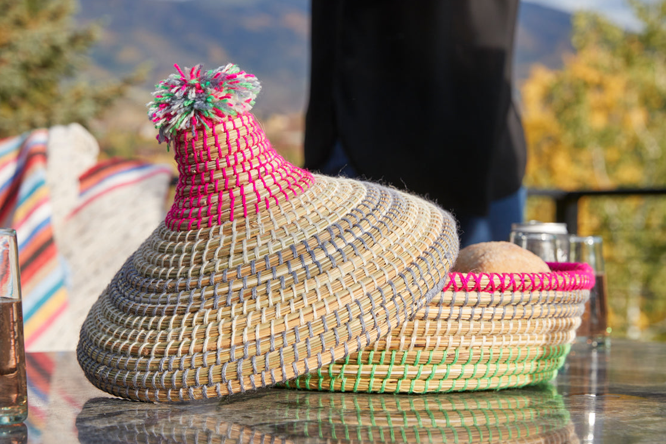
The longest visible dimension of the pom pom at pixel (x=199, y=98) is 9 centimetres.
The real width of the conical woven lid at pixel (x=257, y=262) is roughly 28 centimetres.
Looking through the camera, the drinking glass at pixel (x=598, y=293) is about 131 centimetres away.
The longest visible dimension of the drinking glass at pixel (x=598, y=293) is 13 centimetres.
